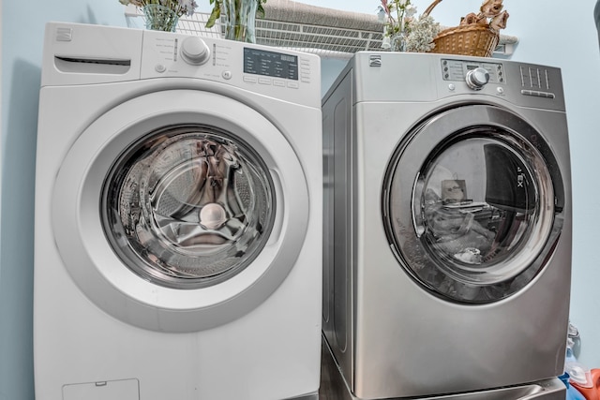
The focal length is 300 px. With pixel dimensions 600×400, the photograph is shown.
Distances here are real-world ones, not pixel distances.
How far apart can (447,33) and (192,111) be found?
0.93 meters

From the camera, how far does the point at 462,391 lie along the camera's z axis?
0.81 m

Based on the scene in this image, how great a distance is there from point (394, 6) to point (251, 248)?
1.02 m

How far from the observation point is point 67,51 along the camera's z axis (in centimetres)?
63

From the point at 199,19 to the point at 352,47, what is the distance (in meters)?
0.74

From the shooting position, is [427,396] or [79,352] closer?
[79,352]

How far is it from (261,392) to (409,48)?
1.13 meters

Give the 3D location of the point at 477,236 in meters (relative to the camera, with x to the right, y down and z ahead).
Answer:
(0.50, 0.10, 0.84)

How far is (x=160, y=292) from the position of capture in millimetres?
644

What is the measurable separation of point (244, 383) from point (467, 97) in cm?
91

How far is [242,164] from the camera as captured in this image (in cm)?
76

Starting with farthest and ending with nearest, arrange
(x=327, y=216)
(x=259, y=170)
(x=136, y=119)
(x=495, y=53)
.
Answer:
(x=495, y=53) > (x=327, y=216) > (x=259, y=170) > (x=136, y=119)

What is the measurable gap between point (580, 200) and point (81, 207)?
5.67ft

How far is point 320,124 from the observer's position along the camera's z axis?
0.73 meters

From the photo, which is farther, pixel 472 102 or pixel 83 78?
pixel 472 102

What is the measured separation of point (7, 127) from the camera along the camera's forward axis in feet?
2.08

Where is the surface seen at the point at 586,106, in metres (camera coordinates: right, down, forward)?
(1.14, -0.37, 1.19)

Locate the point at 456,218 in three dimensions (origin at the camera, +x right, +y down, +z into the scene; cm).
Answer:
(43, 5, 83)

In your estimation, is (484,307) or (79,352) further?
(484,307)

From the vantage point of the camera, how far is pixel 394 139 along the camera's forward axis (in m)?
0.76

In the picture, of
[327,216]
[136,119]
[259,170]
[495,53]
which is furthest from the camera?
[495,53]

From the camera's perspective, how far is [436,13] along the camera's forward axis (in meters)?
1.67

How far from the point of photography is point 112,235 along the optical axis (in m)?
0.66
